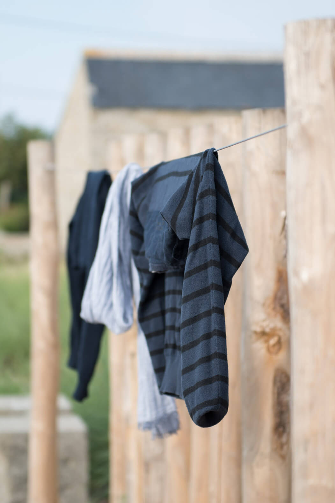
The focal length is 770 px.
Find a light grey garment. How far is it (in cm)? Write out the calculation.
Location: (118, 300)
Edges: (118, 173), (152, 435)
Span in the image = √((152 − 118)² + (435 − 173)²) = 264 px
Real span ≈ 63.5 cm
Depth = focal length × real span / span in the image = 770 × 63.5 / 264 = 185.2 cm
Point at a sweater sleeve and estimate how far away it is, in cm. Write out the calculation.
Location: (205, 285)
Edges: (205, 151), (205, 426)
Span in the image = 426 − 151 = 275 px
Real span ≈ 52.9 cm
Depth = focal length × real span / span in the image = 770 × 52.9 / 275 = 148.1 cm
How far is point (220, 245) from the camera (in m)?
1.496
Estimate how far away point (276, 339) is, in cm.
174.9
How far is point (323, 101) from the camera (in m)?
1.543
